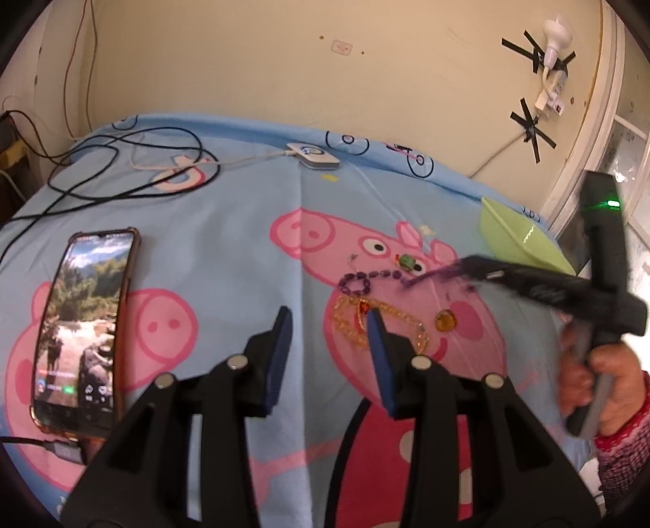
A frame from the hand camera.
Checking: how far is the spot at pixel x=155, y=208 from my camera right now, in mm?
~200 millimeters.
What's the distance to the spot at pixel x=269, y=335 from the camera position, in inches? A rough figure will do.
~4 inches.
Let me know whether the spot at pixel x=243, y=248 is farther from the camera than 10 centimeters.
Yes.
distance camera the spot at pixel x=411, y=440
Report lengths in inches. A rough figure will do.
~4 inches.
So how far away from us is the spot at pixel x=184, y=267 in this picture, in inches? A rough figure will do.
~6 inches.
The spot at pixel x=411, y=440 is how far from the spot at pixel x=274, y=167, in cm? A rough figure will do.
~34 centimeters.
